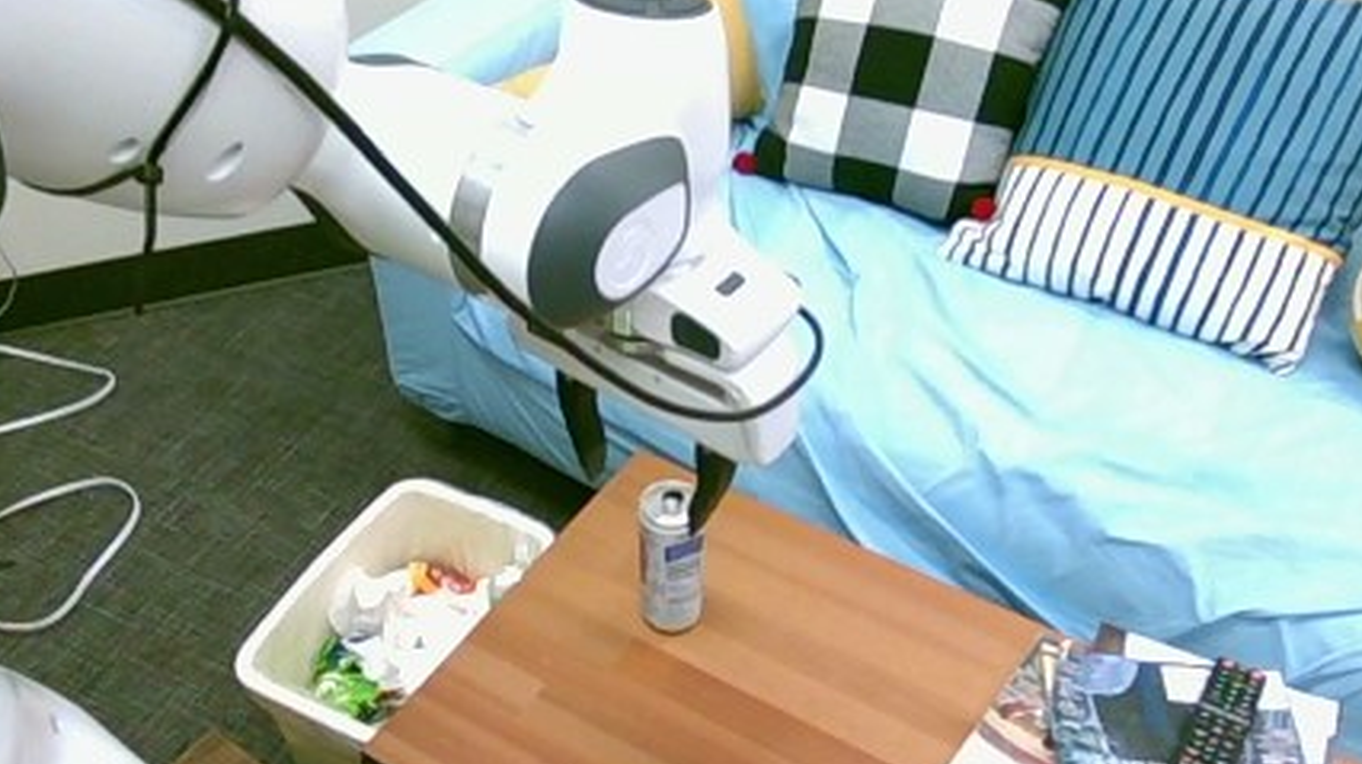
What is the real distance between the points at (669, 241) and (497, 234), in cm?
8.7
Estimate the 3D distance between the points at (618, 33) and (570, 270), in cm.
11.2
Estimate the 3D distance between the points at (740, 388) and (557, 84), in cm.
19.4
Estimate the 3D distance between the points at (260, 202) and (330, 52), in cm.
5.2
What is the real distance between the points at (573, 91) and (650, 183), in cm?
5.5
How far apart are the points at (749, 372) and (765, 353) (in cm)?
1.7
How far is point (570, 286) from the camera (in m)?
0.575
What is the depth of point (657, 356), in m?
0.738
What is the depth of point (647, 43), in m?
0.579
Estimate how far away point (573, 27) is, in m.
0.591
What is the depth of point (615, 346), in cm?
75.4
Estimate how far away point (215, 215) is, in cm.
39.8
